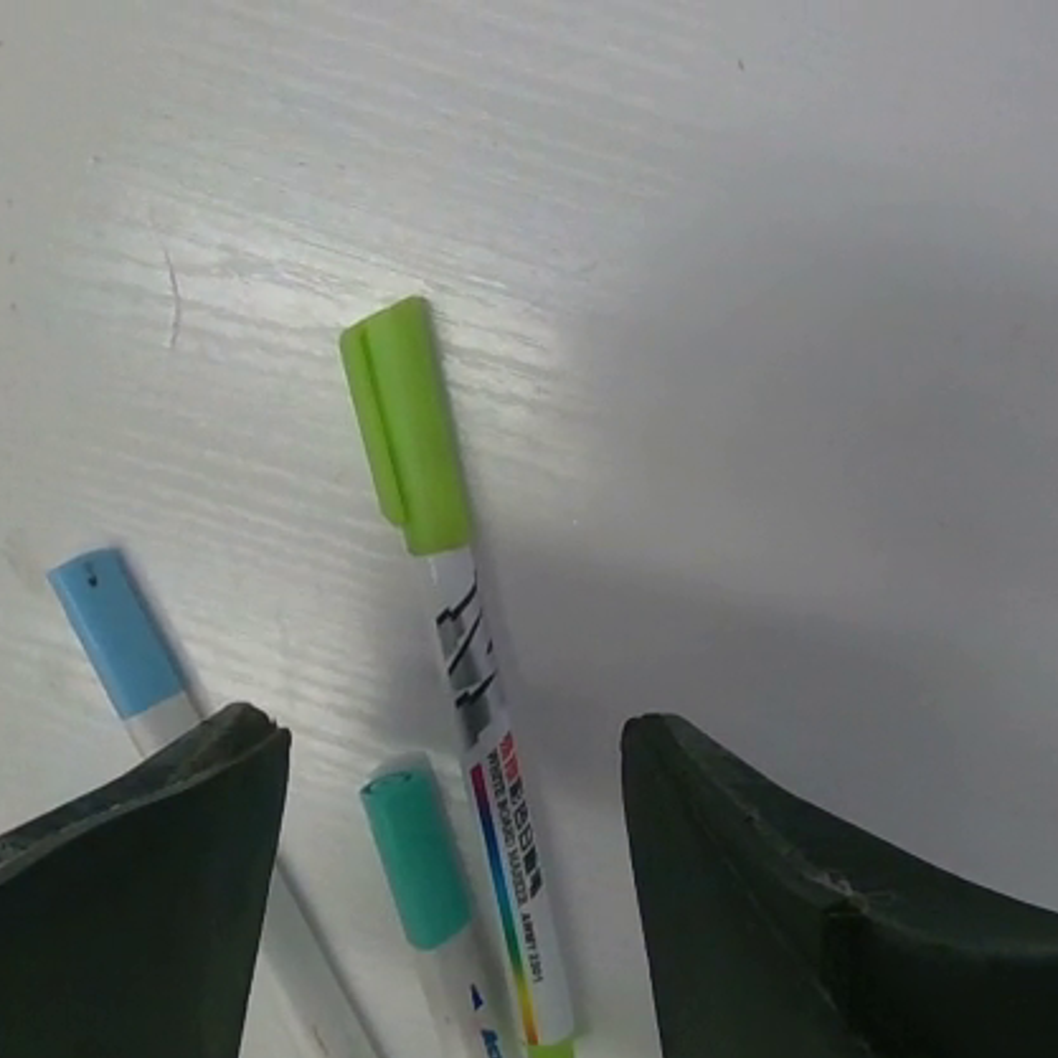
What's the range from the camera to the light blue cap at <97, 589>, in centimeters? Roughly 18.1 centimeters
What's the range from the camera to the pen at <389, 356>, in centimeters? Roughly 16.1 centimeters
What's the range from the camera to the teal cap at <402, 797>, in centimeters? Roughly 18.0 centimeters
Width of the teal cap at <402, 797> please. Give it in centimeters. Roughly 1.3 centimeters
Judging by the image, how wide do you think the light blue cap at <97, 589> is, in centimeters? Roughly 1.3 centimeters
